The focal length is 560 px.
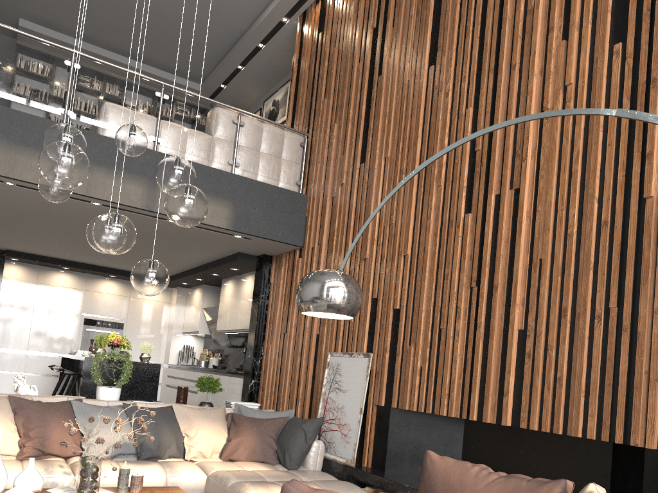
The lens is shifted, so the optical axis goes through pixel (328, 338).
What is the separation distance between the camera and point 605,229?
128 inches

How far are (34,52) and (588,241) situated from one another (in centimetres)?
494

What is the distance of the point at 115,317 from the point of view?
984 cm

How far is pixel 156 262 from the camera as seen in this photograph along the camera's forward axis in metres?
3.56

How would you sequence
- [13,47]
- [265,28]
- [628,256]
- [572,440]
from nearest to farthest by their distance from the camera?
[628,256], [572,440], [13,47], [265,28]

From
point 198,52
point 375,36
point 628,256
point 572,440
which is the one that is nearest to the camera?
point 628,256

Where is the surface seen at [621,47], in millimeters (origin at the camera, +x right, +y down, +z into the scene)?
(1718, -1712, 3308)

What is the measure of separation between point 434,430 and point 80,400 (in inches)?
117

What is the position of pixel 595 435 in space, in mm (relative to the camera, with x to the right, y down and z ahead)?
(1497, 548, 3153)

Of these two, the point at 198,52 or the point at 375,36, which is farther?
the point at 198,52

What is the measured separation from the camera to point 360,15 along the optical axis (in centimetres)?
590

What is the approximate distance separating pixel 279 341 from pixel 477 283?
3.12 meters

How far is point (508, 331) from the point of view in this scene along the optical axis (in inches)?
148

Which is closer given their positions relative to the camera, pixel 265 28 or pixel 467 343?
pixel 467 343

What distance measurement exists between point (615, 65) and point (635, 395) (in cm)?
195

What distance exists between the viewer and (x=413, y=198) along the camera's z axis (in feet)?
15.7

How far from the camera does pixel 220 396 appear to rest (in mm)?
7709

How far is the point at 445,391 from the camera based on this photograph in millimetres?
4163

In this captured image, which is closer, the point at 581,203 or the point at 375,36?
the point at 581,203

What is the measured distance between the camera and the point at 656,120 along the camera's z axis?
1993mm

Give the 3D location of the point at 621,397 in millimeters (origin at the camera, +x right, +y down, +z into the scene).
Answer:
(1577, 323, 3038)

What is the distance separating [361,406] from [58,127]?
3.13 meters

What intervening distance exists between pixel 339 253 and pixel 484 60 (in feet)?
7.25
